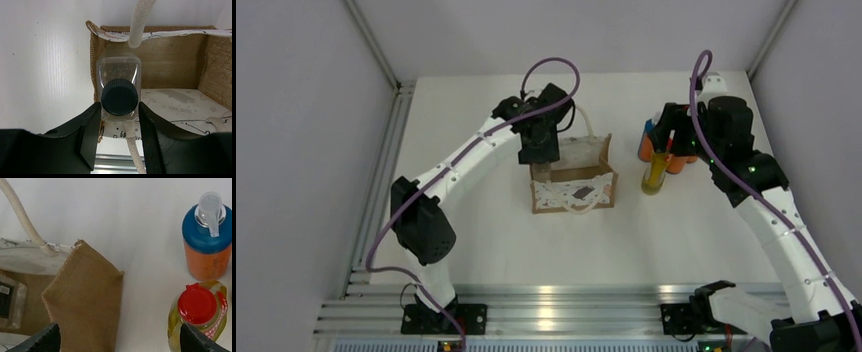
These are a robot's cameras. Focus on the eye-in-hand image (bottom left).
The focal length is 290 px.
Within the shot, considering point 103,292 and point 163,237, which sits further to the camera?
point 163,237

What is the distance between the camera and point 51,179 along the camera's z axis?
0.540m

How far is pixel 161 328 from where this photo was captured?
1.334ft

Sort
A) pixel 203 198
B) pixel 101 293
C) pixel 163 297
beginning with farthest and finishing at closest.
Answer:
pixel 163 297 > pixel 101 293 > pixel 203 198

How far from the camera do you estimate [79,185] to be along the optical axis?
0.518 meters

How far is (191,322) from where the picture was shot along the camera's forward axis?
8.23 inches

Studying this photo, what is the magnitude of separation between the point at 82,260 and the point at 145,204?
0.661 ft

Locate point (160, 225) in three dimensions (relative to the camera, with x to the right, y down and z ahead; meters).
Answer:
(0.070, -0.061, 0.454)

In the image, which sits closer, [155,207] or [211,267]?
[211,267]

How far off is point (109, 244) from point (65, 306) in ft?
0.584

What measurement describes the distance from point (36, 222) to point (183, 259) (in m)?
0.268

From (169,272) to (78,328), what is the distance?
6.69 inches

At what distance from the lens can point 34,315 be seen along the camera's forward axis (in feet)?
1.514

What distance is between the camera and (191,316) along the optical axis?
8.13 inches

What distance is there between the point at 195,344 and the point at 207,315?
0.312 feet

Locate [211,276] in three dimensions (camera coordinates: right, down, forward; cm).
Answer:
(12.7, 1.6, 38.0)

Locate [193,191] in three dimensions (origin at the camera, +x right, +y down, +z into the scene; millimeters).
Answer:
(121, -114, 454)

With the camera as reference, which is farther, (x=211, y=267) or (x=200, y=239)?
(x=211, y=267)

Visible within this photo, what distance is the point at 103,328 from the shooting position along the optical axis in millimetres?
393

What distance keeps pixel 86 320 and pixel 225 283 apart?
0.201 m

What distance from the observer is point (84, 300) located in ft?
1.139

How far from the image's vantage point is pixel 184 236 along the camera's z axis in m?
0.298

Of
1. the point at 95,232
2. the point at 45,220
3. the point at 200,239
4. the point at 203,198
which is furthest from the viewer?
the point at 45,220
